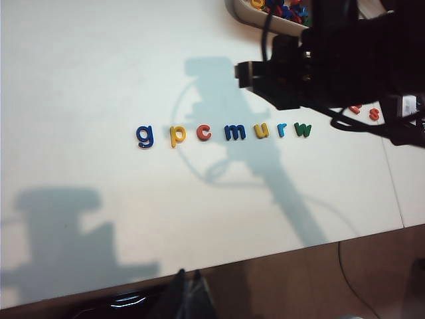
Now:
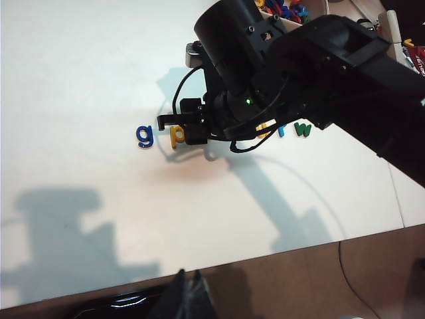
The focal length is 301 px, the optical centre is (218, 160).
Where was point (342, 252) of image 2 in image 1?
[342, 252]
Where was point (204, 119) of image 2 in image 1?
moved
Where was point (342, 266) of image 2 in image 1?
[342, 266]
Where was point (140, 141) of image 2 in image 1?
[140, 142]
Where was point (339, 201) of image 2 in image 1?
[339, 201]
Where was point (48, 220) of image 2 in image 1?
[48, 220]
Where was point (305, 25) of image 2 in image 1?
moved
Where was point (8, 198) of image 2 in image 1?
[7, 198]
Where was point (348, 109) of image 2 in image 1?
moved
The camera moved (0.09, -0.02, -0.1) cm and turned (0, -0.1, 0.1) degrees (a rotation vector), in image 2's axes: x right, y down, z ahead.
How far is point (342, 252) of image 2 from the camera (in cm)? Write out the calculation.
In image 1: (342, 252)
Lens distortion: small
Corrected for the turn = (342, 252) rotated by (0, 0.1, -0.1) degrees = (343, 252)
Parallax in x = 343 - 342 = 1 px, too small to triangulate
Estimated depth ≈ 142.0 cm
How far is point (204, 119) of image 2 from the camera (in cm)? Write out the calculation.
In image 1: it moved, so can't triangulate
Estimated depth ≈ 37.0 cm
